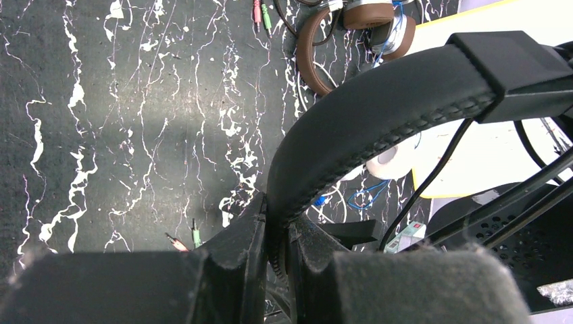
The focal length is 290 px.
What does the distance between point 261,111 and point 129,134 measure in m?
0.19

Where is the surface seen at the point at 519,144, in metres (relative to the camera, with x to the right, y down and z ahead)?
(0.445, -0.039, 0.539)

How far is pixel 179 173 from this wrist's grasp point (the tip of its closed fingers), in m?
0.29

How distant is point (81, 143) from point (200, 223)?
183 millimetres

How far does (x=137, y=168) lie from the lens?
375 mm

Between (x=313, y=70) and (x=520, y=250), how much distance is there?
0.36 metres

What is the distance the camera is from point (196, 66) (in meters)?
0.39

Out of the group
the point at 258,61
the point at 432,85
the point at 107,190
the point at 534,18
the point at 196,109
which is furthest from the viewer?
the point at 534,18

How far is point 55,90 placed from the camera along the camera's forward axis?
1.054 ft

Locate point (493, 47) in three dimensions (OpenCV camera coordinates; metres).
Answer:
(0.056, -0.031, 0.076)

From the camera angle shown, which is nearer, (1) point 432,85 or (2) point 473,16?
(1) point 432,85

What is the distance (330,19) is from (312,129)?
47.1 cm

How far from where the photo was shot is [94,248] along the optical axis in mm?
362

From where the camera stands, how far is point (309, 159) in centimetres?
8.8

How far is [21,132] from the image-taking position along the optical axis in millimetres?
312

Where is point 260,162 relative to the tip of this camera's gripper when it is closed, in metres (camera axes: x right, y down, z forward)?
(-0.030, -0.022, 0.314)

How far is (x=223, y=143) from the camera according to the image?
429 mm

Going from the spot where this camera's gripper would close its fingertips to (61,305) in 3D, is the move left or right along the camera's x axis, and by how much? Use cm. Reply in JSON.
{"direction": "left", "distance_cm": 2.0}

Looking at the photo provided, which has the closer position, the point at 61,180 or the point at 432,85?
the point at 432,85

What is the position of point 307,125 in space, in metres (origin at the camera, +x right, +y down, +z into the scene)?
(0.008, -0.012, 0.094)

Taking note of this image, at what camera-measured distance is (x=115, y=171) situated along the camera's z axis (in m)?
0.36

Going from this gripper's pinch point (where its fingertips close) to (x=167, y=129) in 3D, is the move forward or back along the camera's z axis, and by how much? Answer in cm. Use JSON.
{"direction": "forward", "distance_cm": 23.8}

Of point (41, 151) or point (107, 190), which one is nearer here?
point (41, 151)

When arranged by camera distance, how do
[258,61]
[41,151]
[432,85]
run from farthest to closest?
[258,61] > [41,151] > [432,85]

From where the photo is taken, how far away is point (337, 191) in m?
0.56

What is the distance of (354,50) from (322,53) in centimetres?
7.3

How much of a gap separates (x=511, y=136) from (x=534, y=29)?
181 mm
